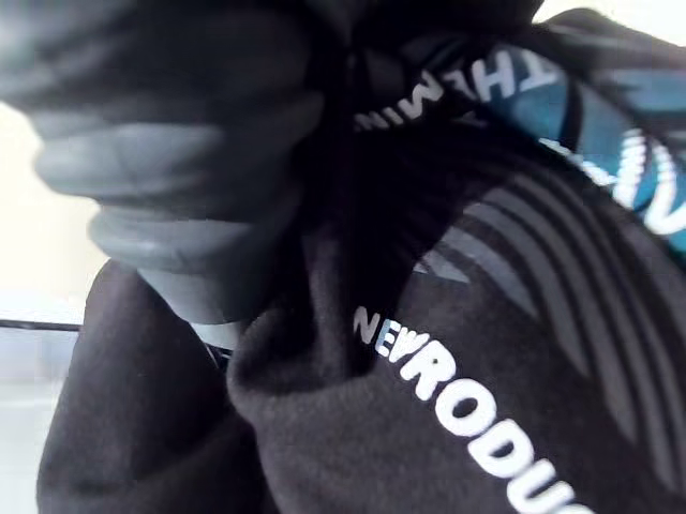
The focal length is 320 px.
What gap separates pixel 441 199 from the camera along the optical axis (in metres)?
0.096

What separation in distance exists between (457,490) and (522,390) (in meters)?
0.045

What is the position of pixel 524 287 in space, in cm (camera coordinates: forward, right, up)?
(8.3, 4.8, -0.5)

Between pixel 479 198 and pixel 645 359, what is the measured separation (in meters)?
0.052

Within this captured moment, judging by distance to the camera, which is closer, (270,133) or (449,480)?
(270,133)

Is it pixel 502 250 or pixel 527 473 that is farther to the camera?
pixel 502 250

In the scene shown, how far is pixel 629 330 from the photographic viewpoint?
6.2cm

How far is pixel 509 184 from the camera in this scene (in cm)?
8.2

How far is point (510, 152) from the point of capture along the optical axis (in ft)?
0.338

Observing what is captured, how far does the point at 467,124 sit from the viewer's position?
109mm

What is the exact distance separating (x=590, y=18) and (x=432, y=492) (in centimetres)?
17.3

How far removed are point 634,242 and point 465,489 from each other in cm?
7.6

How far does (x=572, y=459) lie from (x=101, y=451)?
10.2 centimetres

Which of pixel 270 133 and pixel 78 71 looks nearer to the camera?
pixel 270 133

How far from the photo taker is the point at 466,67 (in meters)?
0.105

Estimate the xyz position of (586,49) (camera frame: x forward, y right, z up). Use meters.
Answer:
(0.109, 0.086, 0.075)

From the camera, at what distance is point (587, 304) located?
70mm

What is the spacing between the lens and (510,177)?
0.084m

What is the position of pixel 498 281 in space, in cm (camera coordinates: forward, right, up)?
(9.5, 4.8, -0.3)

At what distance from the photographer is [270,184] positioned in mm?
72
